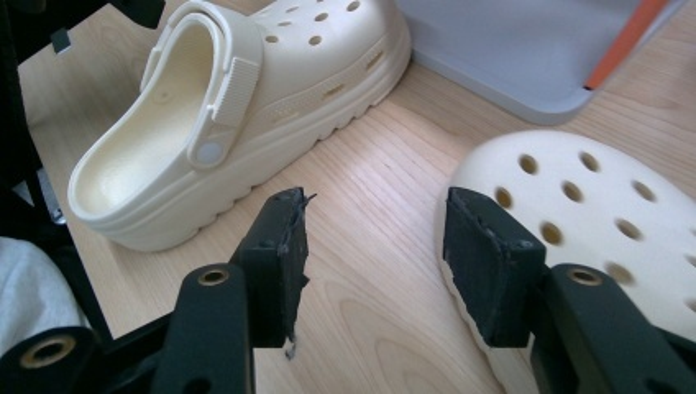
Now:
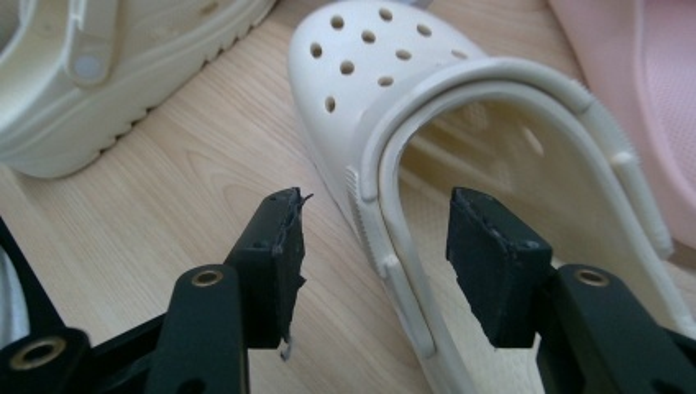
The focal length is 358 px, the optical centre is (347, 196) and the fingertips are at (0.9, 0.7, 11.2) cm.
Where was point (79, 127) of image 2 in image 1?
[186, 207]
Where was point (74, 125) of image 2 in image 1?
[182, 206]
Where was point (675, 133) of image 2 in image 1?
out of view
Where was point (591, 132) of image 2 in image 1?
out of view
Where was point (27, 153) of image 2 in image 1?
[134, 232]
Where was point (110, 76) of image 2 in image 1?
[227, 158]
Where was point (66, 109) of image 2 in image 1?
[179, 191]
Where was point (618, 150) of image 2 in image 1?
out of view
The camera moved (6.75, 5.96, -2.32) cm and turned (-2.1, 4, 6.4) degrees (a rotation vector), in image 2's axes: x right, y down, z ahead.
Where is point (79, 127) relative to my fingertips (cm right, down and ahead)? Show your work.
Match in image 1: (186, 207)
Lens distortion: small
Without the rotation = (186, 207) rotated by (2.1, -4, -6.4) degrees = (157, 214)
Parallax in y = 214 - 127 = 87 px
Pixels from centre = 214 - 196 = 18 px
Depth = (focal length * move down - pixels from centre * move ahead) / parallax = (358 * 5.96 - 18 * (-2.32)) / 87 = (2133.68 - (-41.76)) / 87 = 2175.44 / 87 = 25.0 cm
Right of the camera ≈ -18.9 cm
Down from the camera ≈ -4.9 cm
From the fingertips = (right, down, depth) - fingertips = (-18.9, -4.9, 25.0) - (0.9, 0.7, 11.2) = (-19.8, -5.6, 13.8) cm
Would the fingertips close on that exact spot? no
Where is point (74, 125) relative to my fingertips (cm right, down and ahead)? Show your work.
Match in image 1: (182, 206)
Lens distortion: small
Without the rotation = (182, 206) rotated by (2.1, -4, -6.4) degrees = (152, 213)
Parallax in y = 213 - 125 = 88 px
Pixels from centre = 213 - 196 = 17 px
Depth = (focal length * move down - pixels from centre * move ahead) / parallax = (358 * 5.96 - 17 * (-2.32)) / 88 = (2133.68 - (-39.44)) / 88 = 2173.12 / 88 = 24.7 cm
Right of the camera ≈ -19.0 cm
Down from the camera ≈ -5.0 cm
From the fingertips = (right, down, depth) - fingertips = (-19.0, -5.0, 24.7) - (0.9, 0.7, 11.2) = (-19.9, -5.7, 13.5) cm
Would the fingertips close on that exact spot? no
